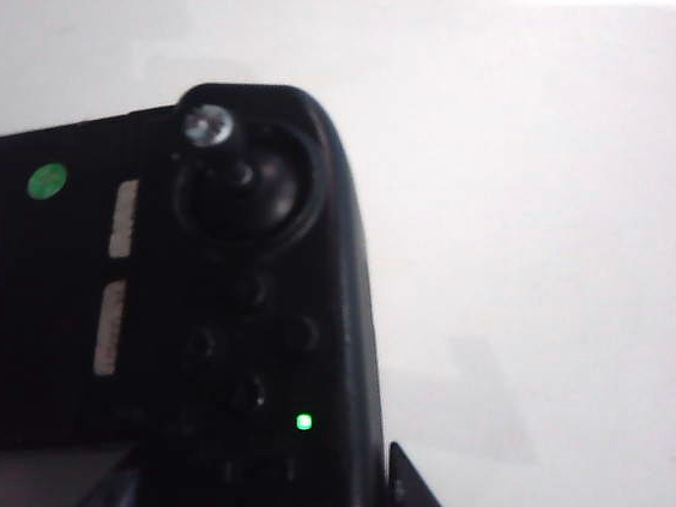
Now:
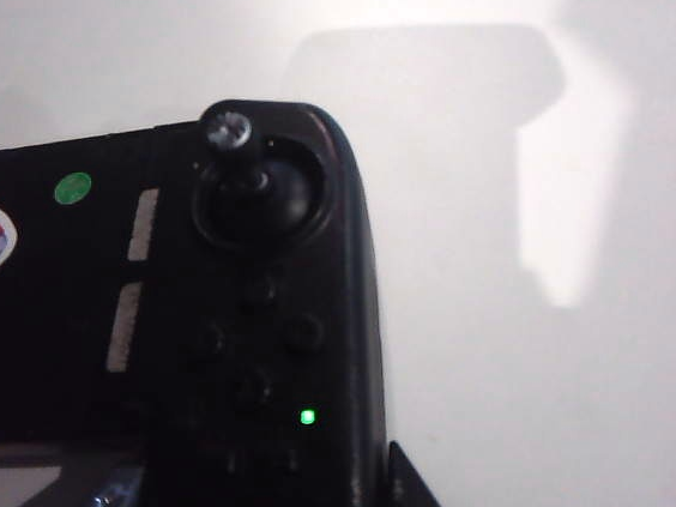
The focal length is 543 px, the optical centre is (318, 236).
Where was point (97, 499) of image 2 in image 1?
on the gripper
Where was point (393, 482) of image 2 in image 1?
on the gripper
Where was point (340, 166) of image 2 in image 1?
moved
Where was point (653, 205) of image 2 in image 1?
out of view
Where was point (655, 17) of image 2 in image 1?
out of view
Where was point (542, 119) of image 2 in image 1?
out of view
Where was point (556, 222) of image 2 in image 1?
out of view
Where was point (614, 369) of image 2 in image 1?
out of view
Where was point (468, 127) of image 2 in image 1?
out of view
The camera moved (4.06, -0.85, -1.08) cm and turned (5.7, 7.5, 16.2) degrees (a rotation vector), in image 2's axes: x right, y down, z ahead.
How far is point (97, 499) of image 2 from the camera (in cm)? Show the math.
In image 1: it moves with the camera, so can't triangulate
Estimated depth ≈ 7.9 cm
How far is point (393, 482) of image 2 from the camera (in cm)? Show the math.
In image 1: it moves with the camera, so can't triangulate
Estimated depth ≈ 8.8 cm
